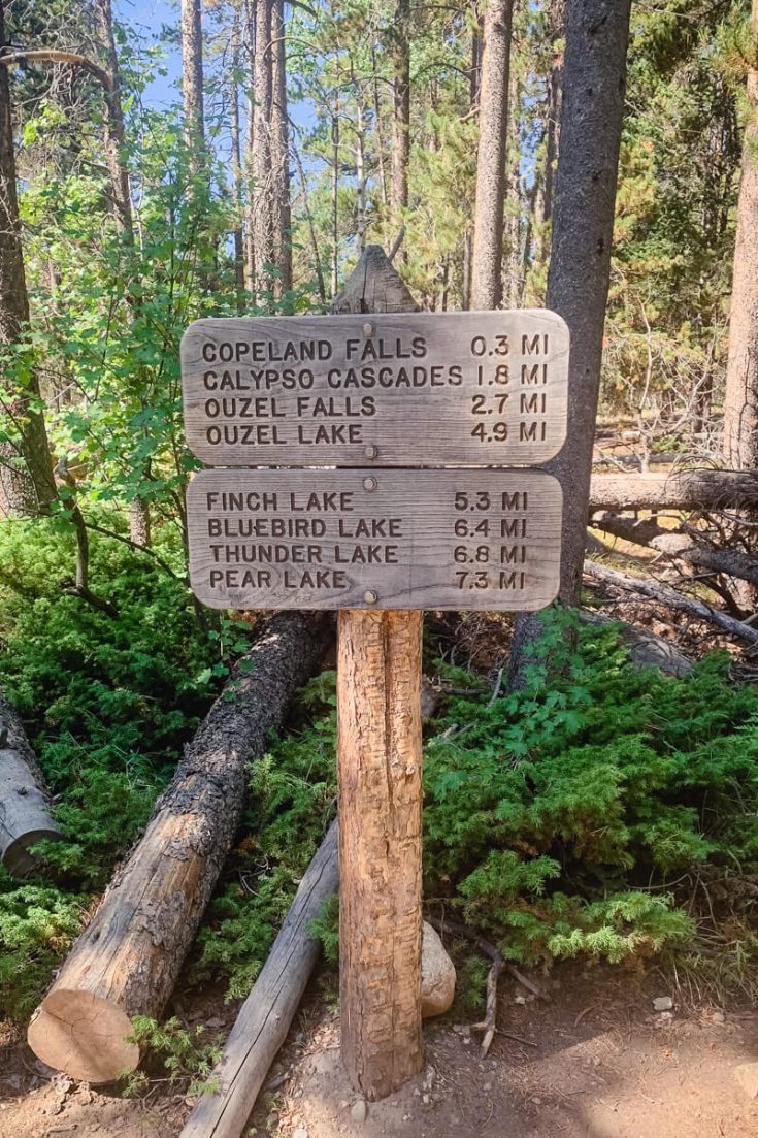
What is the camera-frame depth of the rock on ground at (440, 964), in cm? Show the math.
Opposite edges: (425, 920), (425, 1019)
True size parallel to the image plane ≈ 38.3 cm
Size in pixels = 1019 - 920 = 99 px
Focal length ≈ 740 px
Depth = focal length · true size / size in pixels = 740 · 38.3 / 99 = 286.3 cm
